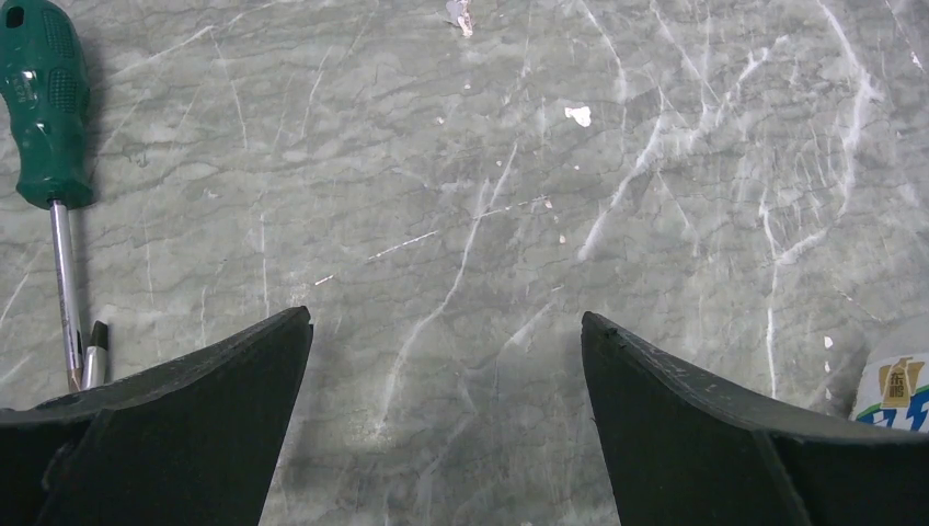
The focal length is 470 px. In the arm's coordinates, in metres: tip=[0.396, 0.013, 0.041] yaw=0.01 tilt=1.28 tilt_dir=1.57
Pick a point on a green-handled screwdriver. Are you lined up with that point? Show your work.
Green-handled screwdriver: at (43, 87)
Going straight down, the gripper lands at: (443, 341)
Error right in the picture ≈ -0.153 m
Error up in the picture ≈ 0.087 m
Picture right, in the arm's axes = (cos(yaw), sin(yaw)) = (cos(0.01), sin(0.01)) = (1.000, 0.010)
Picture up, in the arm's axes = (-sin(yaw), cos(yaw)) = (-0.010, 1.000)
Move = error right × picture right + error up × picture up = -0.153 × (1.000, 0.010) + 0.087 × (-0.010, 1.000) = (-0.154, 0.085) m
Target = tip + move = (0.396, 0.013) + (-0.154, 0.085) = (0.242, 0.098) m
Length of the move = √((-0.154)² + 0.085²) = 0.176 m
Lined up (within 0.02 m)? 0.176 ≥ 0.02, so no
